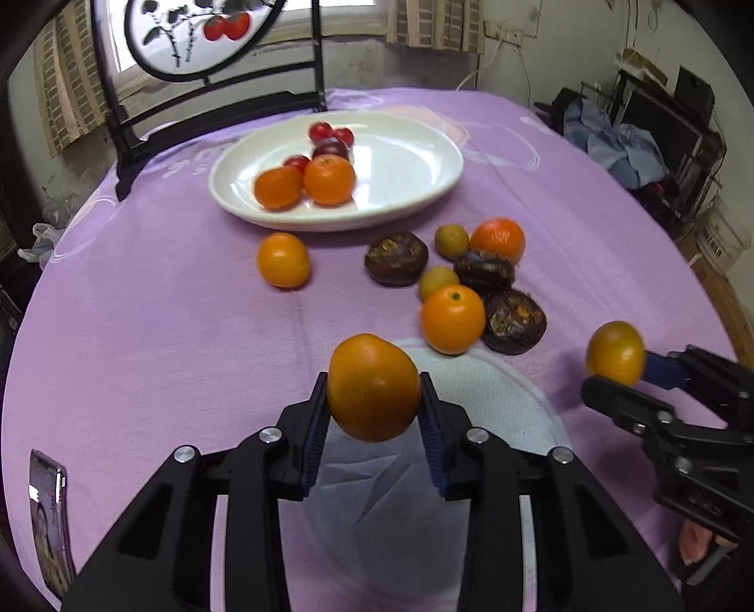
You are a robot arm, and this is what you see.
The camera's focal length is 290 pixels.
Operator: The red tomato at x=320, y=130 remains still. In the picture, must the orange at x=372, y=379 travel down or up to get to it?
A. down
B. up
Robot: B. up
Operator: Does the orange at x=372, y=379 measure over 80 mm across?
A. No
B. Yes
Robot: A. No
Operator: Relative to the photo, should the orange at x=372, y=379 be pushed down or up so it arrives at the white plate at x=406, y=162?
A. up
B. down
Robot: A. up
